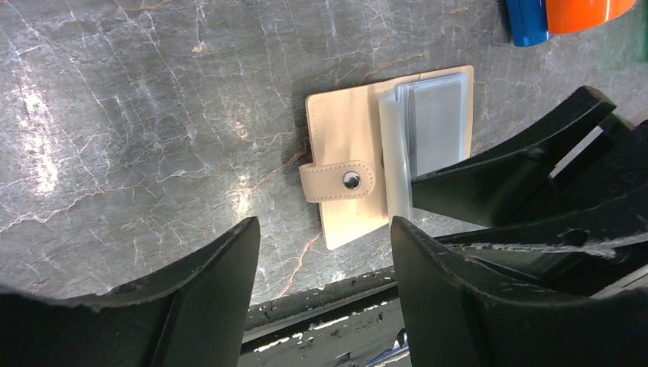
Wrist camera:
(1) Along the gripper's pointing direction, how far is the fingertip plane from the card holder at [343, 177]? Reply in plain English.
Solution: For the fingertips to be even with the card holder at [343, 177], the arm must advance 4.3 centimeters.
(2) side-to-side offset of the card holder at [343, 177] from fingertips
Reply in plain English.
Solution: Compared with the fingertips, the card holder at [343, 177] sits off to the side by 1.0 centimeters to the right.
